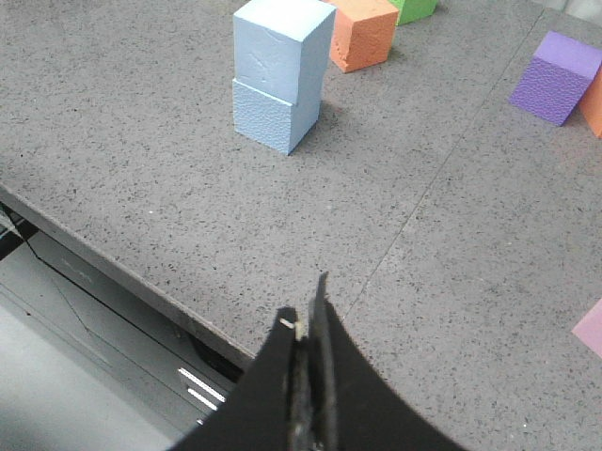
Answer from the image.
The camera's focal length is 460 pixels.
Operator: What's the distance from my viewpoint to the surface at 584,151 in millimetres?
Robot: About 471 millimetres
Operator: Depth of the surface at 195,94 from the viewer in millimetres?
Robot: About 472 millimetres
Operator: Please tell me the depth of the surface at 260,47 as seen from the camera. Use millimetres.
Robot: About 361 millimetres
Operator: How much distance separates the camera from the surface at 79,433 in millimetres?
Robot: About 1008 millimetres
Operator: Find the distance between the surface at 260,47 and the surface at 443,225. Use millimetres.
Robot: About 211 millimetres
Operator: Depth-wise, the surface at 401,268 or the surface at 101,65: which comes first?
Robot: The surface at 401,268
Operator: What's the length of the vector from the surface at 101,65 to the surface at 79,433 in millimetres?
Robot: About 858 millimetres
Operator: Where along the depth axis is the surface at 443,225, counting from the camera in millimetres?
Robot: About 397 millimetres
